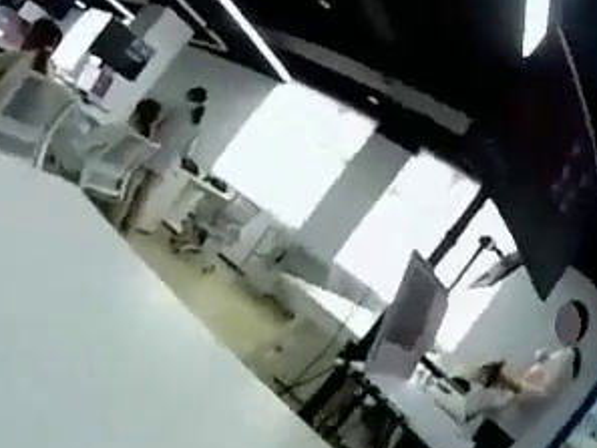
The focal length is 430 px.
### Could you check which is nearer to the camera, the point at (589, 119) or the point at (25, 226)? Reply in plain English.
The point at (25, 226), by the look of it.

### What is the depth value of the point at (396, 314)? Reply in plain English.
0.77 meters from the camera.

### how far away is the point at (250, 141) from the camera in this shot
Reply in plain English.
Roughly 5.95 meters from the viewpoint.

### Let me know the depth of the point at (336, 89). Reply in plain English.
Roughly 5.73 meters from the viewpoint.

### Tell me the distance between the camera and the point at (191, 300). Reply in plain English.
About 3.46 meters from the camera.

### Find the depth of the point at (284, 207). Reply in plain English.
About 5.47 meters from the camera.

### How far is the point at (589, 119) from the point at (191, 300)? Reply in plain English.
My estimate is 3.22 meters.

